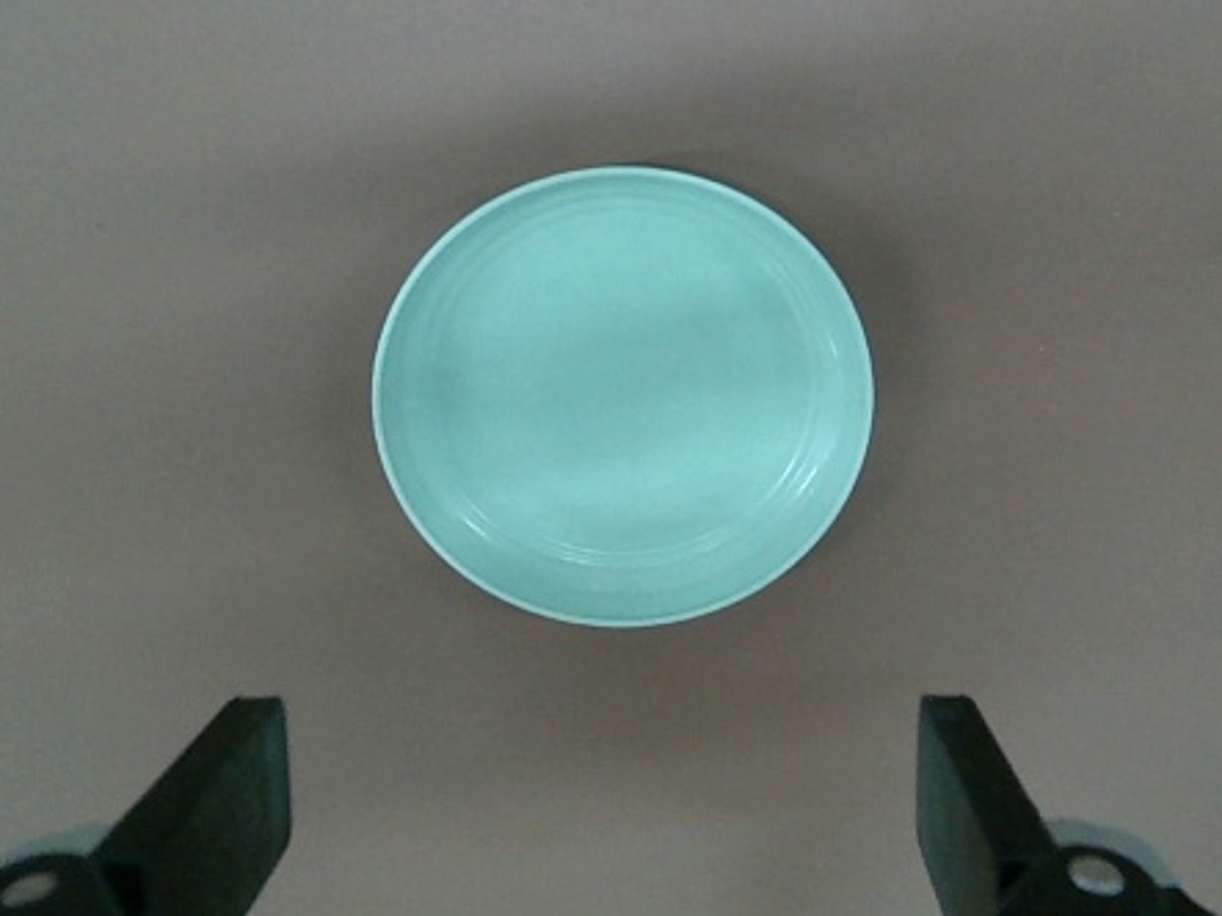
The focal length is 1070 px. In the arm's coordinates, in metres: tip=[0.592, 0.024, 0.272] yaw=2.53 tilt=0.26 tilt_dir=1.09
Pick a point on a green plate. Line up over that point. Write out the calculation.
Green plate: at (624, 373)
Where the gripper would land: (620, 237)
Error right in the image ≈ -0.001 m
Error up in the image ≈ -0.058 m
Image right, in the arm's axes = (cos(yaw), sin(yaw)) = (cos(2.53), sin(2.53)) = (-0.819, 0.574)
Image up, in the arm's axes = (-sin(yaw), cos(yaw)) = (-0.574, -0.819)
Move = error right × image right + error up × image up = -0.001 × (-0.819, 0.574) + (-0.058) × (-0.574, -0.819) = (0.034, 0.047) m
Target = tip + move = (0.592, 0.024) + (0.034, 0.047) = (0.626, 0.071) m
Length of the move = √(0.034² + 0.047²) = 0.058 m
Lined up before the move (within 0.02 m)? 0.058 ≥ 0.02, so no
